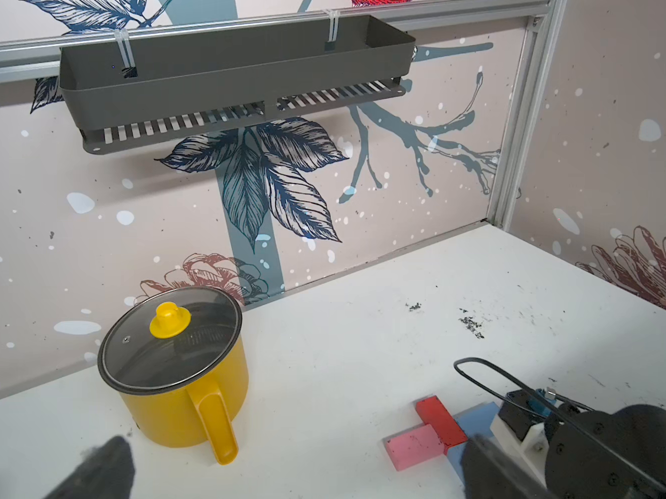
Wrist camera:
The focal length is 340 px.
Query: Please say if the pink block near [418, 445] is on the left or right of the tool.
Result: Right
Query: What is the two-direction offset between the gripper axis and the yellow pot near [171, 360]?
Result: 13.6 centimetres left and 17.6 centimetres down
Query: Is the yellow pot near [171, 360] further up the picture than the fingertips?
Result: Yes
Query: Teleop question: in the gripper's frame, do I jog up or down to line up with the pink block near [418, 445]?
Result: Down
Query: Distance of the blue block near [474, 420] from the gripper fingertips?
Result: 40.3 centimetres
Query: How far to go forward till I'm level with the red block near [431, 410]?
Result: 23.4 centimetres
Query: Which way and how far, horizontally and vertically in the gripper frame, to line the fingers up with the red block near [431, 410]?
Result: 17.3 centimetres right and 26.1 centimetres down
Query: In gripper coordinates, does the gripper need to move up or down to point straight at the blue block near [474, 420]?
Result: Down
